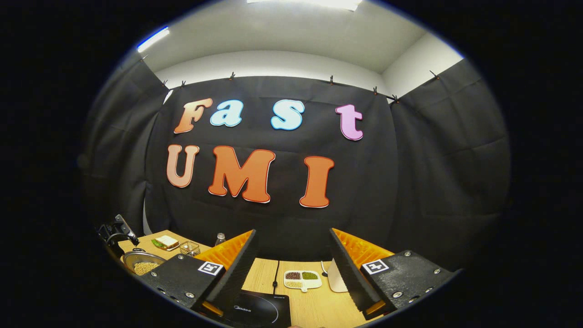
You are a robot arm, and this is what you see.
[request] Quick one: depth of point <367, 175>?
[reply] Approx. 70.2cm.
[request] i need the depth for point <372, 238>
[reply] Approx. 64.0cm.
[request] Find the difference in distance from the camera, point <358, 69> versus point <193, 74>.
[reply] Approx. 26.3cm.
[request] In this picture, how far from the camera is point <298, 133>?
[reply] Approx. 72.3cm.
